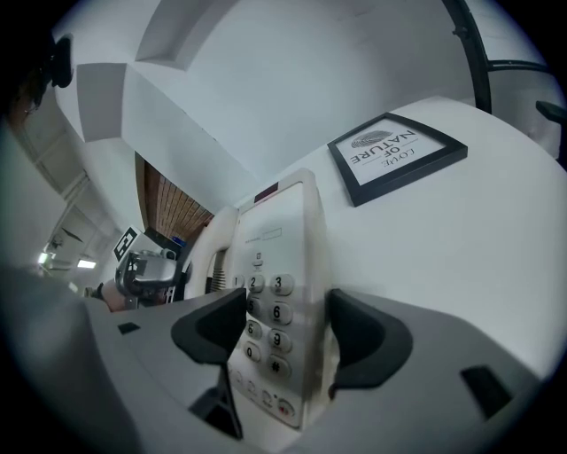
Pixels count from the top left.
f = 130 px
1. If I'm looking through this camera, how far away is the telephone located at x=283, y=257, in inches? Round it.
approximately 3in
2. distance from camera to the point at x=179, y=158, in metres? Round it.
approximately 0.42m
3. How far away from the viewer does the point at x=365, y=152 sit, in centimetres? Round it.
approximately 17cm
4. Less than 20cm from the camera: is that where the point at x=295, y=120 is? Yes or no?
no
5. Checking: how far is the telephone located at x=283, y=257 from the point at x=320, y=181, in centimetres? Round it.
approximately 18cm
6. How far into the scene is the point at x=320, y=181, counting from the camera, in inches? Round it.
approximately 9in
